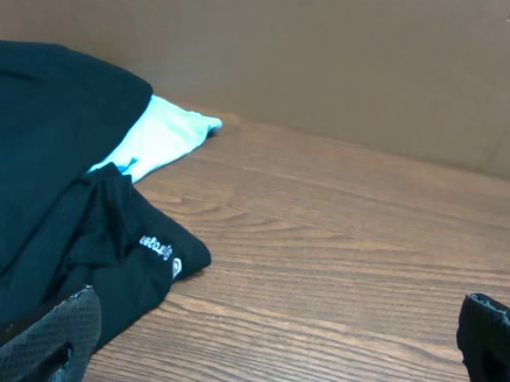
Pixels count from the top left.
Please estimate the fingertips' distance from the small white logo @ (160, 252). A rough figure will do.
0.22 meters
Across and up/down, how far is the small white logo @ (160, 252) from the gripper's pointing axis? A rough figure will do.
left by 0.09 meters; down by 0.11 meters
